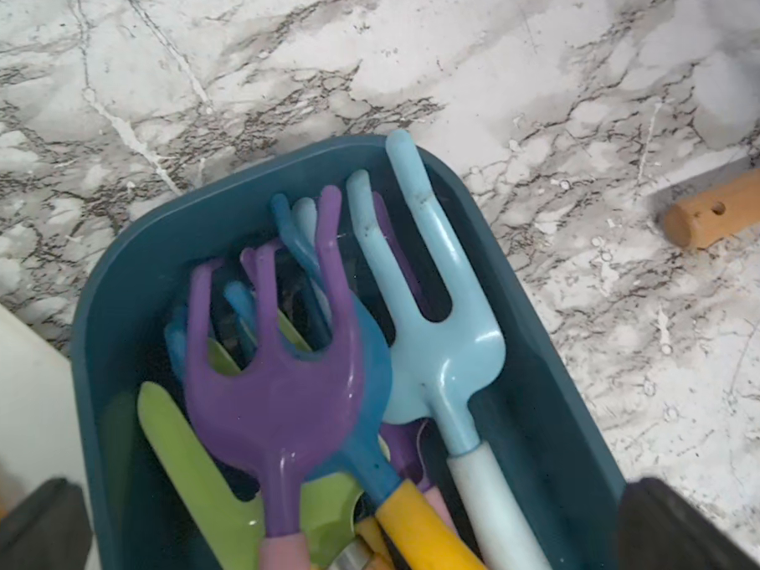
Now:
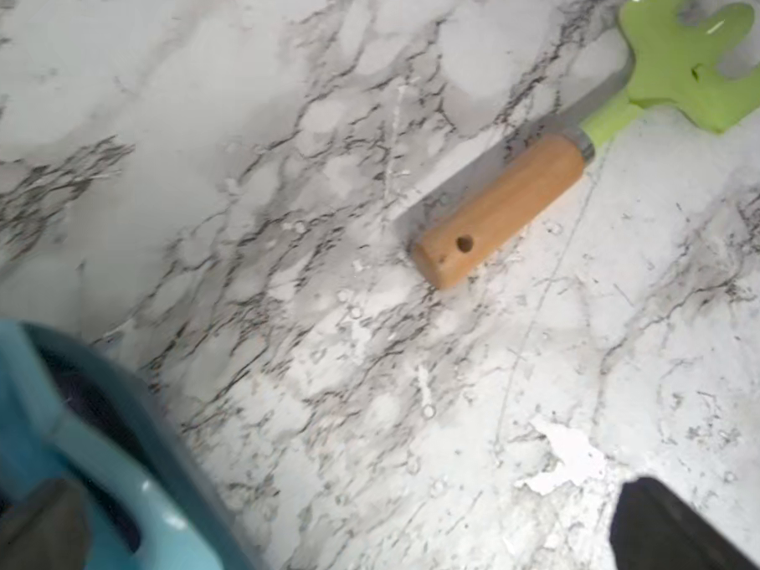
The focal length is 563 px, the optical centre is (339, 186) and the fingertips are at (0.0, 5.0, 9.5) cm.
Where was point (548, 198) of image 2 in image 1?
out of view
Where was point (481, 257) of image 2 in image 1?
[726, 232]
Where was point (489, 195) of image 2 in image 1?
[737, 183]
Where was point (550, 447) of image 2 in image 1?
out of view
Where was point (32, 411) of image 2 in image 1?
[410, 185]
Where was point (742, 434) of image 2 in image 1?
out of view
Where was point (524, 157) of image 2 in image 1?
out of view
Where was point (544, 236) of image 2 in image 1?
out of view
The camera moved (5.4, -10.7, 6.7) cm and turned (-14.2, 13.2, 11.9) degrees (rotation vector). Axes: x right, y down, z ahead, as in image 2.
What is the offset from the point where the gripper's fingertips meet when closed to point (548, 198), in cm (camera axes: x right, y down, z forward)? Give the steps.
Match in image 1: out of view, so can't triangulate
Estimated depth ~ 22.6 cm
Right of the camera = (x - centre x) * depth / focal length = (548 - 339) * 22.6 / 563 = 8.4 cm
Down from the camera = (y - centre y) * depth / focal length = (198 - 186) * 22.6 / 563 = 0.5 cm
From the fingertips = (right, down, depth) - fingertips = (8.4, 0.5, 22.6) - (0.0, 5.0, 9.5) = (8.4, -4.5, 13.1) cm
If I closed now, would that point be between the fingertips? no
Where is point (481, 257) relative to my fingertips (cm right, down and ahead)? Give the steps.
Match in image 1: (726, 232)
Lens distortion: small
Corrected for the turn = (726, 232) rotated by (14.2, -13.2, -11.9) degrees = (553, 33)
Shift in y = 33 - 257 = -224 px
Pixels from centre = 33 - 186 = -153 px
Depth = (focal length * move down - pixels from centre * move ahead) / shift = (563 * (-10.7) - (-153) * 6.7) / (-224) = (-6024.1 - (-1025.1)) / (-224) = -4999 / (-224) = 22.3 cm
Right of the camera ~ 5.6 cm
Down from the camera ~ 2.6 cm
From the fingertips = (right, down, depth) - fingertips = (5.6, 2.6, 22.3) - (0.0, 5.0, 9.5) = (5.6, -2.4, 12.8) cm
If I closed now, would that point be between the fingertips? no
